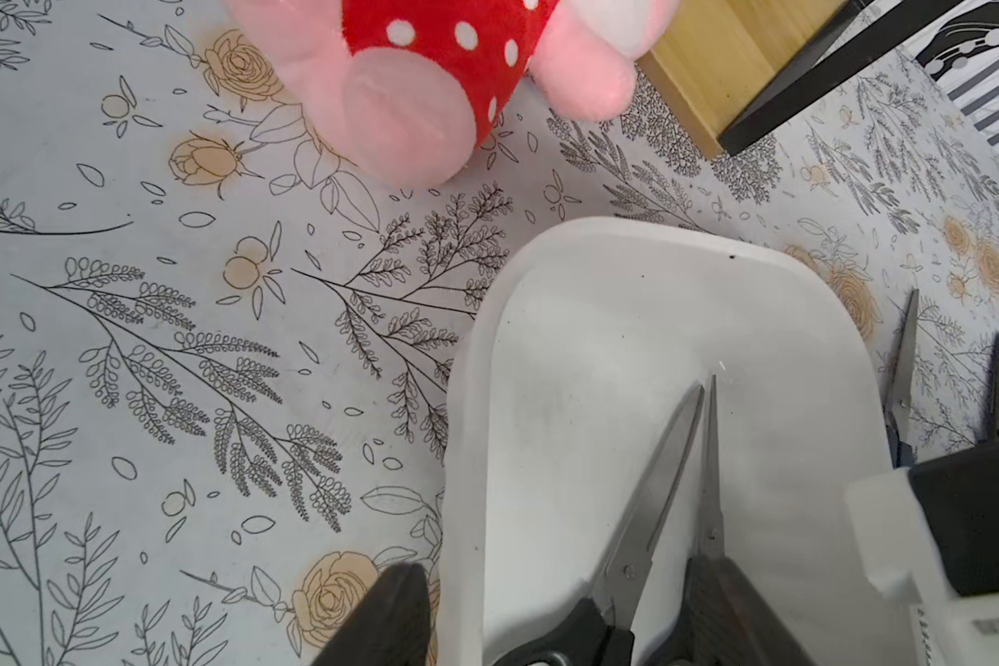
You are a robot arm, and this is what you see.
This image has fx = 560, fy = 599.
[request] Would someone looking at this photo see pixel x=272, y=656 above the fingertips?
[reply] No.
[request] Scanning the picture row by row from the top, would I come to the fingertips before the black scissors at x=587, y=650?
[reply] Yes.
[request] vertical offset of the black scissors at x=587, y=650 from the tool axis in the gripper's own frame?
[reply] It's 113 mm down in the gripper's frame.
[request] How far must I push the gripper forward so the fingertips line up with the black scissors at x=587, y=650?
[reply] Close to 56 mm.
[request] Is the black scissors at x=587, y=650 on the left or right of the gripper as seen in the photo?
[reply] I'd say right.
